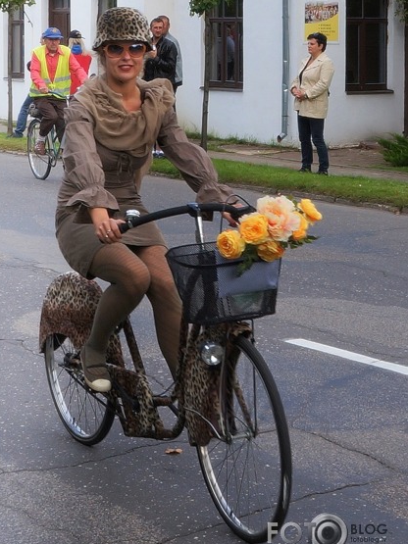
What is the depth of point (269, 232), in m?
4.531
